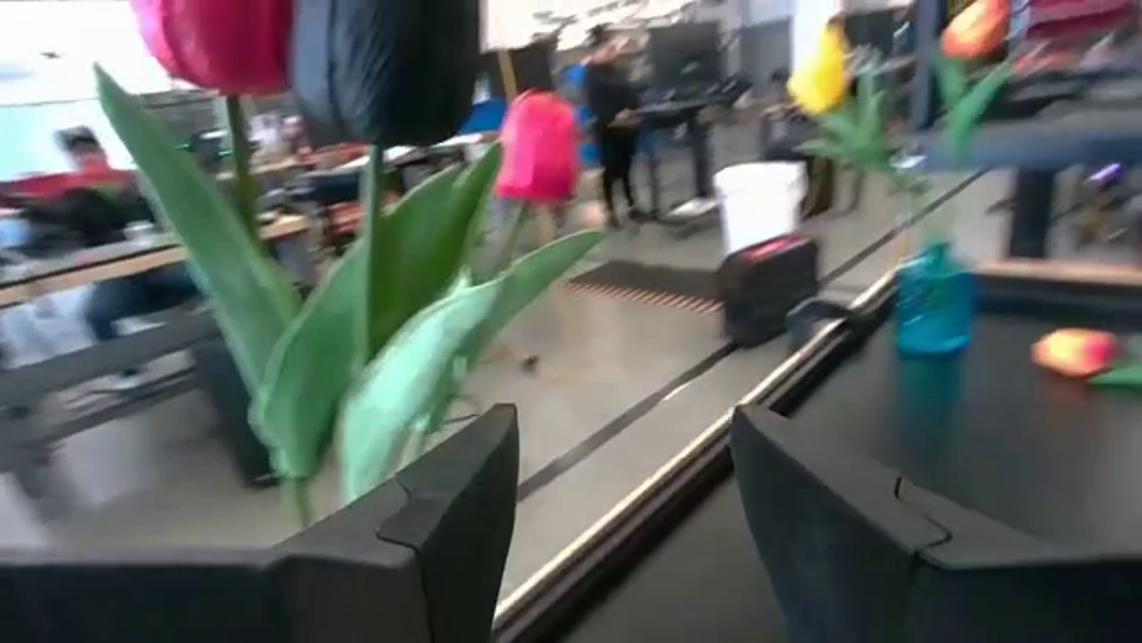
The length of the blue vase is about 10.9 cm.
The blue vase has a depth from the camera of 55.0 cm.
